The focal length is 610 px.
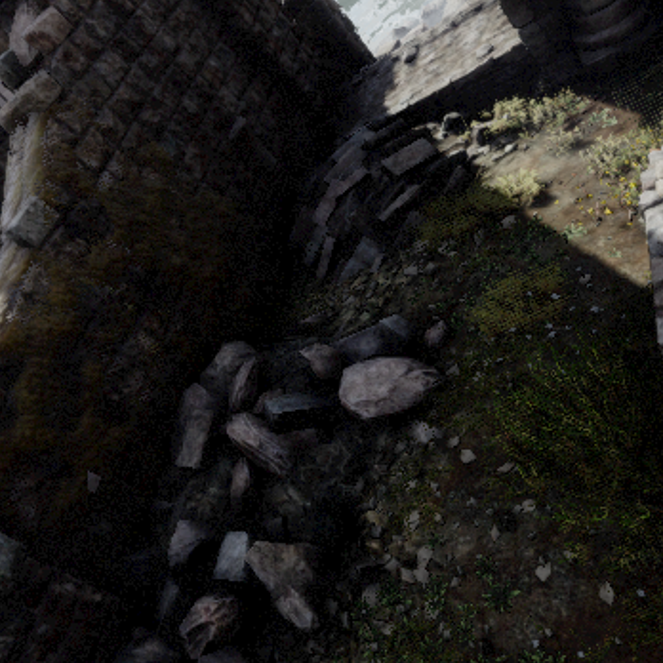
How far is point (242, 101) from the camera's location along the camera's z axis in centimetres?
950

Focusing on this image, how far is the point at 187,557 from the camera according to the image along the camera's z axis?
5.77m

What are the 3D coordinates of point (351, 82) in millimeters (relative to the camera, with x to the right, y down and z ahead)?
(333, -4640, 11146)

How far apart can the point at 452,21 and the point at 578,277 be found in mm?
6056

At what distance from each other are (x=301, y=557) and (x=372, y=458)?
3.73ft

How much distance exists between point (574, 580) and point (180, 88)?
7530mm

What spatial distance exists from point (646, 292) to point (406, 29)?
46.5ft

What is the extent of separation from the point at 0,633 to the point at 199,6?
8711mm

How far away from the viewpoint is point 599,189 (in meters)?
6.77

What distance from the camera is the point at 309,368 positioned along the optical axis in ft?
22.6

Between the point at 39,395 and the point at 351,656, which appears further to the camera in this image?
the point at 39,395

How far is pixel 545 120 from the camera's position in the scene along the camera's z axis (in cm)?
816

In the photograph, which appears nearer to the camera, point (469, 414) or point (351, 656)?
point (351, 656)

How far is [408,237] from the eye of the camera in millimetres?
7885

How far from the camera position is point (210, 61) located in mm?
9040

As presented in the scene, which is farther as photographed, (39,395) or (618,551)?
(39,395)

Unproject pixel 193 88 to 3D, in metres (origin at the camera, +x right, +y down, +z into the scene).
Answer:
(-2.07, -3.63, 8.63)

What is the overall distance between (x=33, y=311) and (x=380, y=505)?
385 centimetres

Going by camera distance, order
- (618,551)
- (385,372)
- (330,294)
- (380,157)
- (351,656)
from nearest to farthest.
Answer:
1. (618,551)
2. (351,656)
3. (385,372)
4. (330,294)
5. (380,157)

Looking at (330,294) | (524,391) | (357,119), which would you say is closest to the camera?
(524,391)

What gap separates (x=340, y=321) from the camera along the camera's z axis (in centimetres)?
771

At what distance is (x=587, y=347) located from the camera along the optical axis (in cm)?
509

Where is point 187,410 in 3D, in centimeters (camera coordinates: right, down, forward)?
(-166, 89, 687)
